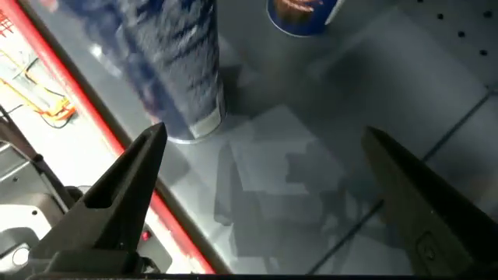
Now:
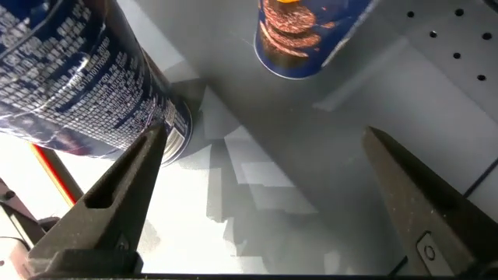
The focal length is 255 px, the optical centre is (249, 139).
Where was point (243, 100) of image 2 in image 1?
[268, 83]
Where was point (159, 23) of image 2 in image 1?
hidden
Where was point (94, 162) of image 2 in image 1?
hidden
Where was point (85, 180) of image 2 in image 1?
hidden
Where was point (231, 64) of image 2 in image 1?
[257, 54]
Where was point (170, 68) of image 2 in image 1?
hidden
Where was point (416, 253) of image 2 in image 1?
on the gripper
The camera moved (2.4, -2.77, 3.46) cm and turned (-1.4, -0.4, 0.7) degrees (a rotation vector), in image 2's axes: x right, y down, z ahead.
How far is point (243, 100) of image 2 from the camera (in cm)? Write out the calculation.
Same point in image 1: (268, 83)
Lens distortion: small
Without the rotation = (268, 83) rotated by (1.4, 0.4, -0.7) degrees = (269, 76)
Shift in x = 269 - 243 = 26 px
Pixels from centre = 269 - 249 = 20 px
Depth = (focal length × move right - pixels from centre × move ahead) / shift = (255 × 2.4 - 20 × 3.46) / 26 = (612 - 69.2) / 26 = 542.8 / 26 = 20.9 cm
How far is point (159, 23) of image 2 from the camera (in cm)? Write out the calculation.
Same point in image 1: hidden, so can't triangulate
Depth by eye ≈ 22.7 cm
